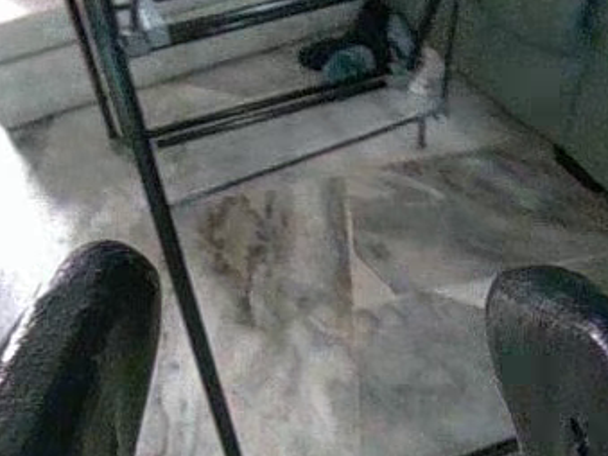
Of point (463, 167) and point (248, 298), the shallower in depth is point (248, 298).
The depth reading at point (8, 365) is 0.07 meters.
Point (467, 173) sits 1.16 meters from the camera.
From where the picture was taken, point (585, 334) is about 0.07 meters away.
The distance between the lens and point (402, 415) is 0.86 meters.
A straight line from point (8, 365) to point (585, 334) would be 0.06 meters long.
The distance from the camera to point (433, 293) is 0.99 meters.
